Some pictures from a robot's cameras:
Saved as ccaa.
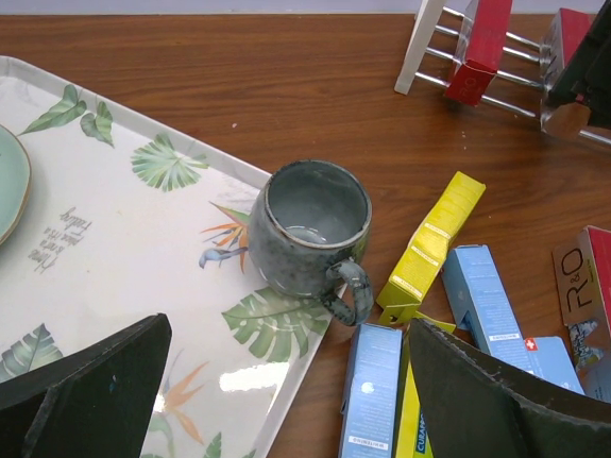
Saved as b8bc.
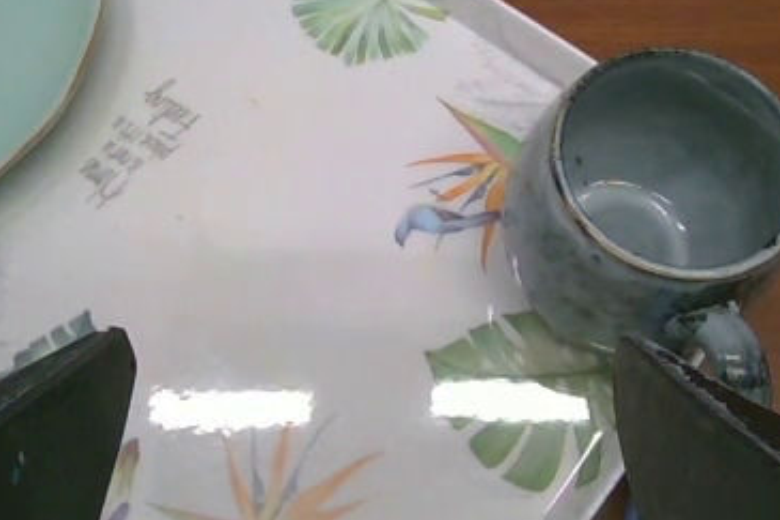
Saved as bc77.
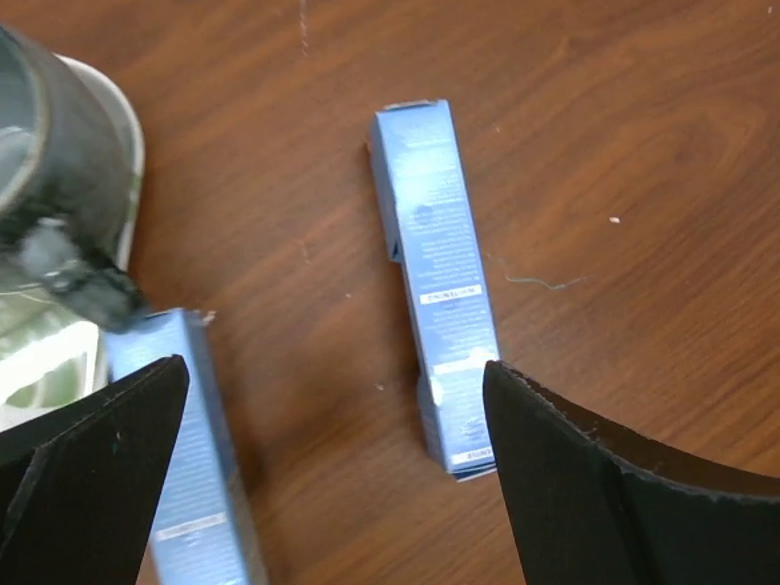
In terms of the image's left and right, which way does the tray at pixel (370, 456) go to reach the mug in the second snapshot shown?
right
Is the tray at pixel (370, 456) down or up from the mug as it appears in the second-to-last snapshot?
down
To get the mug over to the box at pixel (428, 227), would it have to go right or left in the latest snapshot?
right
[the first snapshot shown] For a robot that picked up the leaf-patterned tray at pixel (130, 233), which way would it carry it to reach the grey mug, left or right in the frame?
right
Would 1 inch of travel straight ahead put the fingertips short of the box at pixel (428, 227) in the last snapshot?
Yes.
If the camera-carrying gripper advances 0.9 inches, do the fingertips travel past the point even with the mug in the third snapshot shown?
No.
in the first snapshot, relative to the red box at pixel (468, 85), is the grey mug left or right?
left
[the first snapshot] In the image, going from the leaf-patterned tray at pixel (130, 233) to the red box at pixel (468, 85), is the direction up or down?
up
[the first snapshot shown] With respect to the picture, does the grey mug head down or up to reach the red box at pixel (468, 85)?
up
